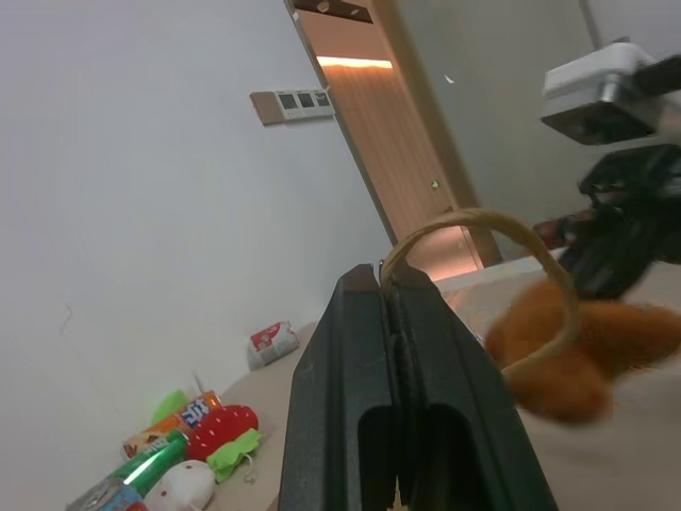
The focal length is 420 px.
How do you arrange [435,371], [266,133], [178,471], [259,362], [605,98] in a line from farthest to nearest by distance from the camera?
[266,133]
[259,362]
[178,471]
[605,98]
[435,371]

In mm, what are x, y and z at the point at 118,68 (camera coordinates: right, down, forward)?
(-426, -363, 801)

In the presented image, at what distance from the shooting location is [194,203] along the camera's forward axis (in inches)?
32.75

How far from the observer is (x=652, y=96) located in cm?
16.8

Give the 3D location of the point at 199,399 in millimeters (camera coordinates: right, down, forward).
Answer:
(-212, 216, 630)

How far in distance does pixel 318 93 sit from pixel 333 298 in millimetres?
1236

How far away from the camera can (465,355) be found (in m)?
0.065

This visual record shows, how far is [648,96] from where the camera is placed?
168mm

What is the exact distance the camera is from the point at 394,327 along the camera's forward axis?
0.240 ft

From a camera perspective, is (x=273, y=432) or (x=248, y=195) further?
(x=248, y=195)

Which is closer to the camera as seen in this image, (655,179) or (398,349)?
(398,349)

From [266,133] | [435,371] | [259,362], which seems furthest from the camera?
[266,133]

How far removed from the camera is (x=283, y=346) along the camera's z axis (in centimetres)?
81.4

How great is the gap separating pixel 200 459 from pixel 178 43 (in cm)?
82.8

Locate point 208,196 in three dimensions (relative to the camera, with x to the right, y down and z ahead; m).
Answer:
(-0.269, -0.123, 0.856)

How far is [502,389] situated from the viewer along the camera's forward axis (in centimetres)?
6.2

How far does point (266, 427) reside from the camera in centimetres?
56.5

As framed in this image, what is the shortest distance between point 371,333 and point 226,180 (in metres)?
0.883

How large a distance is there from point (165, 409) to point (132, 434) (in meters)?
0.066

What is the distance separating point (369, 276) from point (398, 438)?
3.4 cm

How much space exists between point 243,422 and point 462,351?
1.703 ft

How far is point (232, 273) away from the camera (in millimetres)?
854

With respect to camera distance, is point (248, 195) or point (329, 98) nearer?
point (248, 195)
